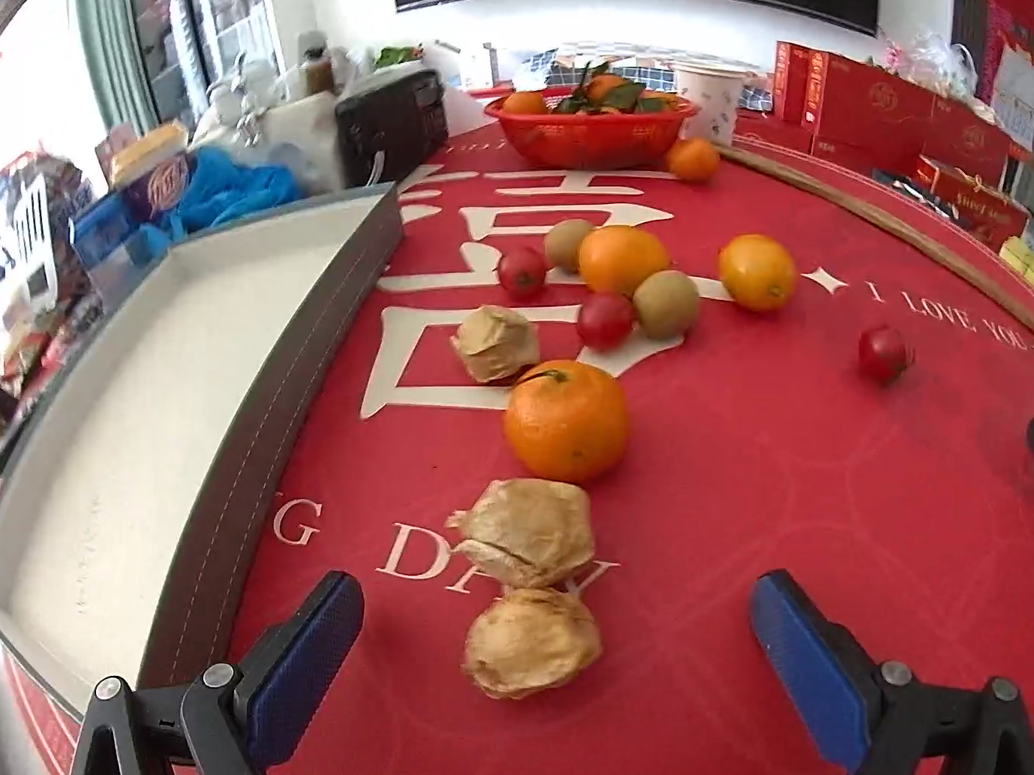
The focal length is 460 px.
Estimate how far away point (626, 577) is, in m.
0.12
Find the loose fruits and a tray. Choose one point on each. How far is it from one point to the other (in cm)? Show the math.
Loose fruits: at (567, 419), depth ≈ 12.0 cm
Tray: at (214, 419), depth ≈ 15.2 cm
Gap in the image plane ≈ 14.3 cm
Depth gap = 15.2 − 12.0 = 3.2 cm
Total distance = √(gap in the image plane² + depth gap²) = √(14.3² + 3.2²) = 14.7 cm
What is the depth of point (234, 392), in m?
0.16
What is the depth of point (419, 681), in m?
0.10
